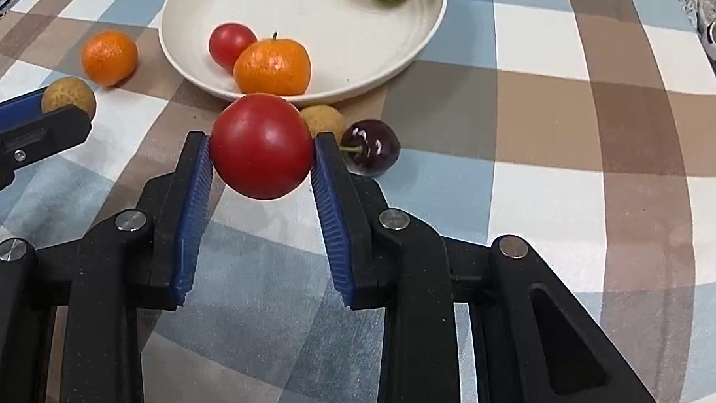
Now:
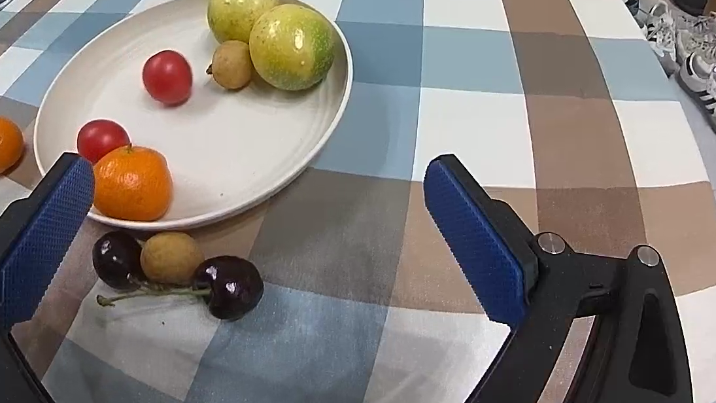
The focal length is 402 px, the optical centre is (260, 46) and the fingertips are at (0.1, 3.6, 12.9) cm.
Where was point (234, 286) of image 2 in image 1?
[380, 144]
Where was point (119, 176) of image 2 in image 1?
[272, 58]
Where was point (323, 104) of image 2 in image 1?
[420, 10]
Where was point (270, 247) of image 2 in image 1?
[394, 118]
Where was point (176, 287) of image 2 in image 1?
[329, 146]
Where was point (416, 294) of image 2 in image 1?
[514, 151]
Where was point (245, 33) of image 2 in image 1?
out of view
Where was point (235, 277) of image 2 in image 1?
[380, 137]
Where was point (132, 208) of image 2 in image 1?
[284, 85]
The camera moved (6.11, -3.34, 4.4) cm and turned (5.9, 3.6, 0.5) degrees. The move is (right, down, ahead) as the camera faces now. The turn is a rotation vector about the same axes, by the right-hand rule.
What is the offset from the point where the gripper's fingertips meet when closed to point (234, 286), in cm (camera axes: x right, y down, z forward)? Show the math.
Same point in image 1: (380, 144)
Lens distortion: too large to triangulate
Depth by eye ~ 14.7 cm
Right of the camera ~ -1.1 cm
Down from the camera ~ 10.1 cm
Offset = (right, down, depth) - fingertips = (-1.1, 10.1, 14.7) - (0.1, 3.6, 12.9) = (-1.2, 6.5, 1.8) cm
Would closing now pinch that exact spot? no
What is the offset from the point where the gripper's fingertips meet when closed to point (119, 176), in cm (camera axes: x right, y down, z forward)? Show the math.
Same point in image 1: (272, 58)
Lens distortion: too large to triangulate
Depth by eye ~ 18.1 cm
Right of the camera ~ -6.9 cm
Down from the camera ~ 6.3 cm
Offset = (right, down, depth) - fingertips = (-6.9, 6.3, 18.1) - (0.1, 3.6, 12.9) = (-7.0, 2.7, 5.2) cm
Would closing now pinch that exact spot? no
